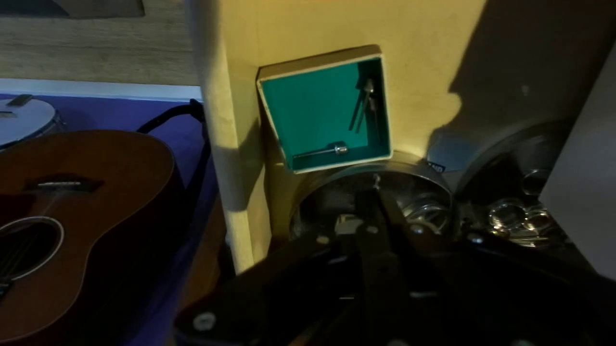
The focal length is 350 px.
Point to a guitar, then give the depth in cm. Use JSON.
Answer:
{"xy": [120, 192], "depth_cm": 61.2}

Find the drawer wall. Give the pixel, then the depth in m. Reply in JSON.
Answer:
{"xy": [236, 167], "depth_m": 0.169}

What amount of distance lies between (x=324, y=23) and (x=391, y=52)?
4.1 centimetres

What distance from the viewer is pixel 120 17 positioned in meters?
1.154

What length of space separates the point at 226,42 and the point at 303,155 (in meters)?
0.114

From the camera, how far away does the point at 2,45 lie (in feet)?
4.092

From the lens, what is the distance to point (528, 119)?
0.733ft

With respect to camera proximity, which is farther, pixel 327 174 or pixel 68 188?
pixel 68 188

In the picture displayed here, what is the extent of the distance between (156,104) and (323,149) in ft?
3.712

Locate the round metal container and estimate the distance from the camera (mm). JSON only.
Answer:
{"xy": [433, 173], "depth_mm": 244}

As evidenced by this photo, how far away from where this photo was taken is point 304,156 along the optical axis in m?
0.239

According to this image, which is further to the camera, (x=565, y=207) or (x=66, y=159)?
(x=66, y=159)

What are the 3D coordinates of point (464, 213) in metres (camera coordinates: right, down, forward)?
(0.122, 0.030, 0.277)

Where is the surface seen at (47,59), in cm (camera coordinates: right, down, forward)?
(-94.2, -41.5, 127.1)

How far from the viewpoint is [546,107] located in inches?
8.56

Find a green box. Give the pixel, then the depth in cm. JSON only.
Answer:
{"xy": [317, 110], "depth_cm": 21.7}

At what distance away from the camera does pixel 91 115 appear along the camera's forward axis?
1.139m

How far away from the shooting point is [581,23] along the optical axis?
0.607 ft

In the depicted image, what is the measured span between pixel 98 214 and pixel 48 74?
105.2cm

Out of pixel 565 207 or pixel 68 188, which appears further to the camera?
pixel 68 188

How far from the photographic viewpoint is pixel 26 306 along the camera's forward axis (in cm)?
45.7
